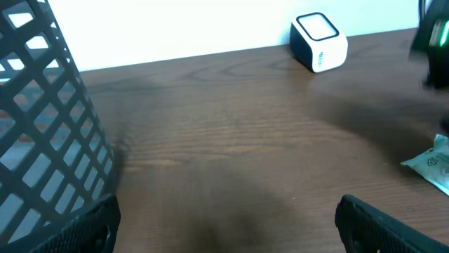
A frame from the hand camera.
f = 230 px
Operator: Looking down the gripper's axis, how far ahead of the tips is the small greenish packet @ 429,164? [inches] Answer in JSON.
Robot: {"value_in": 6.8}
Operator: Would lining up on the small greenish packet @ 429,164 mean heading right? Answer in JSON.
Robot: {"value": true}
